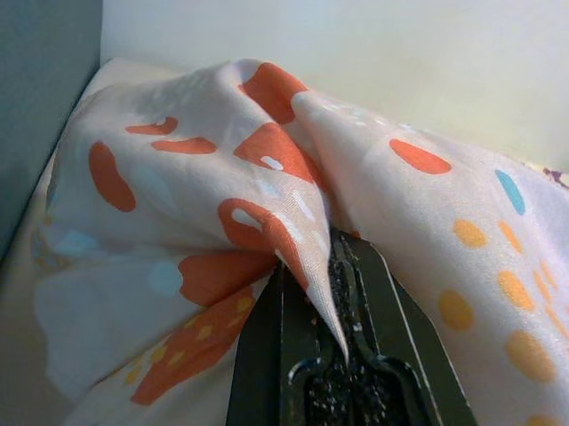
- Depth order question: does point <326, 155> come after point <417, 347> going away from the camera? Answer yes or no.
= Yes.
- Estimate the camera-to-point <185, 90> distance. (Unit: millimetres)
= 130
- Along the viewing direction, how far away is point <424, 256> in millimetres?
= 77
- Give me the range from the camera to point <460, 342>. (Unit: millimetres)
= 69
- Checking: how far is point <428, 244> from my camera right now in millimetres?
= 77
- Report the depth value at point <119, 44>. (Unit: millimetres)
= 879
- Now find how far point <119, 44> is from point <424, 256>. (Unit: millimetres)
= 1013
